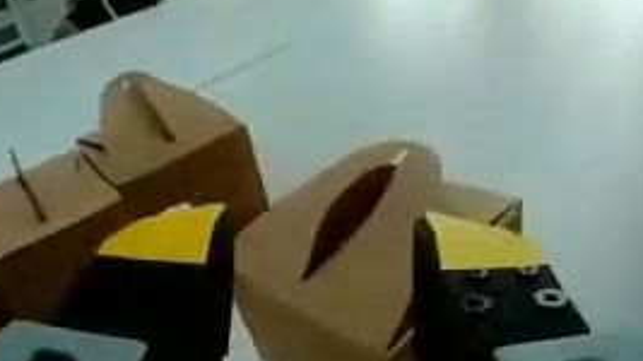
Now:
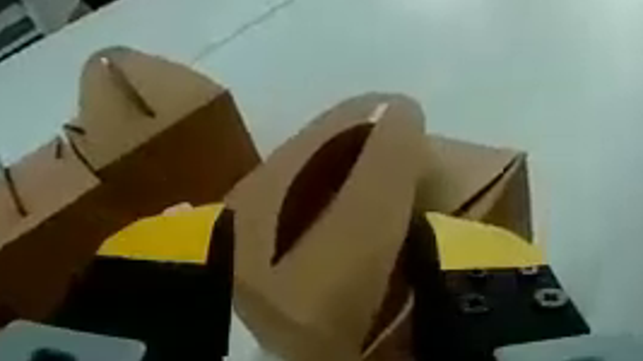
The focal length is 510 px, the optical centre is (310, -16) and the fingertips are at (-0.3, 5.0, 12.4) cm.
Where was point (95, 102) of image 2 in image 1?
[116, 121]
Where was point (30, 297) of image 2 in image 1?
[36, 298]
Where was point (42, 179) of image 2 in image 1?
[61, 188]
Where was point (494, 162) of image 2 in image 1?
[495, 206]
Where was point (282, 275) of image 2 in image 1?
[312, 289]
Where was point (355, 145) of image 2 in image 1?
[380, 184]
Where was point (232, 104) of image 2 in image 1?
[246, 138]
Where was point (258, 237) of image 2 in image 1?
[281, 256]
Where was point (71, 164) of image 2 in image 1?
[90, 178]
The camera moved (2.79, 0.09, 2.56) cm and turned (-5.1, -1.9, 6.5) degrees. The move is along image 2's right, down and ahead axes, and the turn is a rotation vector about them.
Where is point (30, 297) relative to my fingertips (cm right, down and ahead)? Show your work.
In image 1: (36, 298)
Lens distortion: too large to triangulate
Depth: about 20.5 cm
Right of the camera: about -15.1 cm
Down from the camera: about 16.9 cm
Offset = (right, down, depth) - fingertips = (-15.1, 16.9, 20.5) - (-0.3, 5.0, 12.4) = (-14.8, 11.9, 8.1) cm
Between the fingers? no
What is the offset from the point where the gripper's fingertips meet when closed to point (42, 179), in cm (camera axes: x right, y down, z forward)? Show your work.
In image 1: (61, 188)
Lens distortion: too large to triangulate
Depth: about 24.8 cm
Right of the camera: about -15.4 cm
Down from the camera: about 11.2 cm
Offset = (right, down, depth) - fingertips = (-15.4, 11.2, 24.8) - (-0.3, 5.0, 12.4) = (-15.1, 6.2, 12.4) cm
Between the fingers? no
